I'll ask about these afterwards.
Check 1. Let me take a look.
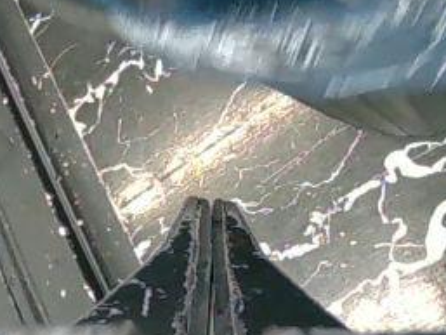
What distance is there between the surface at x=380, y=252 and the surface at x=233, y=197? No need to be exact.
about 10 centimetres
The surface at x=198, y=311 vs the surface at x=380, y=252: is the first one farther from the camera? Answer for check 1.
nope
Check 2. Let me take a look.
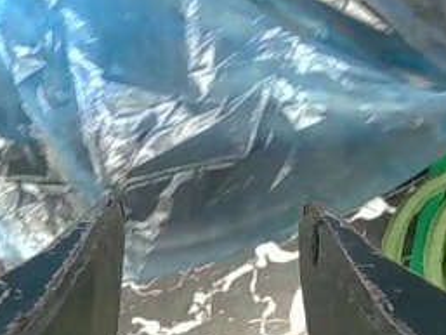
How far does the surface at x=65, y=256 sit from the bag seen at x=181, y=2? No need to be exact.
about 9 centimetres
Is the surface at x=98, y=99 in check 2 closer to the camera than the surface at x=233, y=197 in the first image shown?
yep
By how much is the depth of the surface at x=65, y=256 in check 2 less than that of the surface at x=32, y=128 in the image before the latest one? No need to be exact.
40 centimetres
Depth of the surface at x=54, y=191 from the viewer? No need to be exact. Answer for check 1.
about 50 centimetres
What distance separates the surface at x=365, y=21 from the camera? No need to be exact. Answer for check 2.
about 17 centimetres
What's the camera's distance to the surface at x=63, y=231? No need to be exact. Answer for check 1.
about 49 centimetres
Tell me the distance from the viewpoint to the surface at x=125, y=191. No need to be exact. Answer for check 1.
about 47 centimetres
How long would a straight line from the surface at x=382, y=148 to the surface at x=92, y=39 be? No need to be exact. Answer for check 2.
about 8 centimetres
